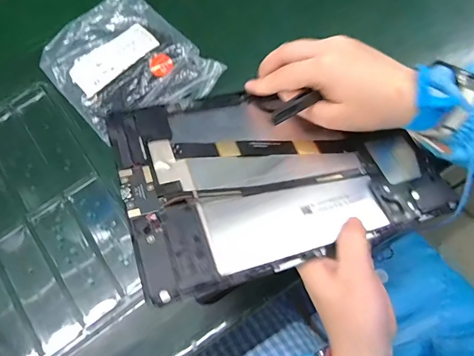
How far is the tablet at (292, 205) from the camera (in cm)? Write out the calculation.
Edges: (134, 256), (455, 192)
True size ≈ 24.6 cm
Apparent size = √((455 − 134)² + (256 − 192)²) = 327 px
Focal length ≈ 370 px
Depth = focal length × true size / apparent size = 370 × 24.6 / 327 = 27.8 cm
